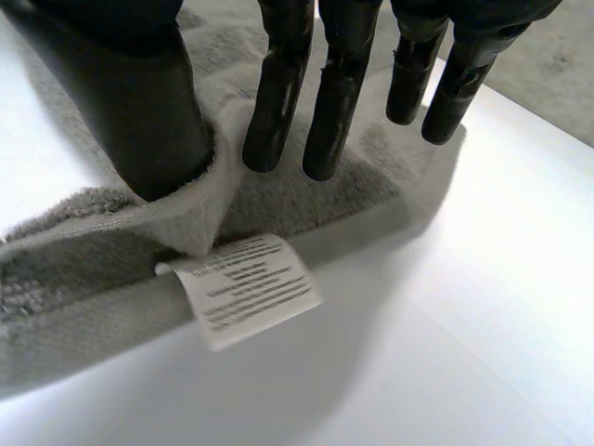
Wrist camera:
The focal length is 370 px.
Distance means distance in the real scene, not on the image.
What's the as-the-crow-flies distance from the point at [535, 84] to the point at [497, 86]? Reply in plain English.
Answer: Straight-line distance, the point at [535, 84] to the point at [497, 86]: 2.0 inches.
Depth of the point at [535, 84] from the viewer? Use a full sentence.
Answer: Along the camera's viewing axis, the point at [535, 84] is 21.8 inches out.
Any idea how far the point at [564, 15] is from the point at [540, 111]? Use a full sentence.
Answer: Measured point to point, the point at [564, 15] and the point at [540, 111] are 5.1 inches apart.
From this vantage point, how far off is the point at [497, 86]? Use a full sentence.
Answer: From the lens, the point at [497, 86] is about 23.0 inches away.
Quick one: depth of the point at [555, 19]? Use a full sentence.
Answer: From the lens, the point at [555, 19] is about 20.2 inches away.
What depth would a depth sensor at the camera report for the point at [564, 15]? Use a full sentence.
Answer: Along the camera's viewing axis, the point at [564, 15] is 19.9 inches out.
